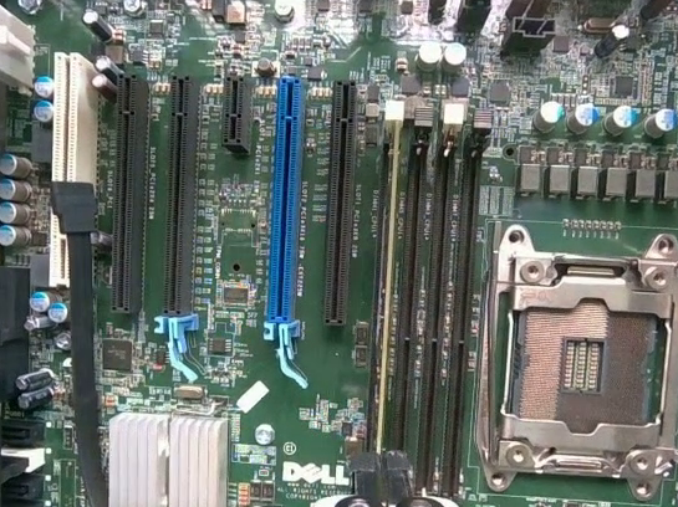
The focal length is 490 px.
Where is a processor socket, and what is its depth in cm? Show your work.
Position in the image: (581, 363)
Edges: (577, 475), (590, 256)
Apparent size = sqrt((590 - 577)^2 + (475 - 256)^2) = 219 px
Real size ≈ 8.3 cm
Distance = focal length * real size / apparent size = 490 * 8.3 / 219 = 18.6 cm
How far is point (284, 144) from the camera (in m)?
0.180
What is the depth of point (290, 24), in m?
0.186
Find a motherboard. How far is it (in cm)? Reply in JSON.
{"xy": [357, 282], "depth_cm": 19.0}
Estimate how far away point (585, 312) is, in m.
0.183
